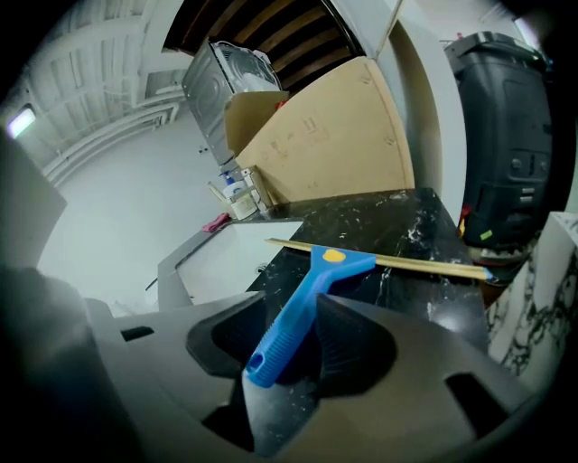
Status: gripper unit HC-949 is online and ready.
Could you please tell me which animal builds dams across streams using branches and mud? Beavers build dams across streams using branches and mud.
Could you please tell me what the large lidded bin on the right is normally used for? Holding rubbish
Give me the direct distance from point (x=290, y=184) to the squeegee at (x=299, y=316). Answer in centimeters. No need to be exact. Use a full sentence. The 3D distance between point (x=290, y=184) and the squeegee at (x=299, y=316) comes to 39 centimetres.
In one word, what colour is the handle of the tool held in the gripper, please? Blue
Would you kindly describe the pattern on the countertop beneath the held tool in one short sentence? It has a marble-like pattern of pale veins on a black surface.
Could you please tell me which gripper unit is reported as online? The gripper unit reported as online is HC-949.
